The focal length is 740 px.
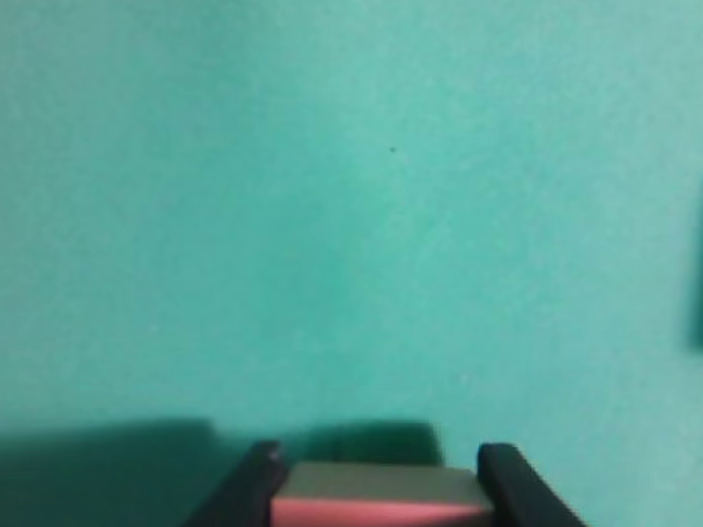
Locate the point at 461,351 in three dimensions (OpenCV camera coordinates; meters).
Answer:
(0.020, 0.016, 0.133)

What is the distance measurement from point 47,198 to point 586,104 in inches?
3.86

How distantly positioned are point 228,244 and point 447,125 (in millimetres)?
45

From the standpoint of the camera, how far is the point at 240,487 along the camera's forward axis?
0.327ft

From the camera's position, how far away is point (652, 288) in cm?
12.9

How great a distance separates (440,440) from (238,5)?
8.6 centimetres

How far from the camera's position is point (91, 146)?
13.7cm

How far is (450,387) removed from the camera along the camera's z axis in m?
0.134

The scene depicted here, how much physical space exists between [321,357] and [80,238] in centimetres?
4.9

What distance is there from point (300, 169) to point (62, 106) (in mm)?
44

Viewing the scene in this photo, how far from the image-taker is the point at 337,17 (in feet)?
0.429

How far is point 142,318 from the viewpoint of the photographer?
13.8cm

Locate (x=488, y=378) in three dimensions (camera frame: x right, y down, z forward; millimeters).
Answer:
(25, 21, 133)

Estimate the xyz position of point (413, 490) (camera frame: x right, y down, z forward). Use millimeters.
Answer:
(9, 32, 105)

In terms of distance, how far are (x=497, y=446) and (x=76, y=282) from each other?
0.082m

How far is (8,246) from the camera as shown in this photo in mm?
140

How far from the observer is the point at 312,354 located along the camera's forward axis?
0.136 meters

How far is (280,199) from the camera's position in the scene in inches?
5.28
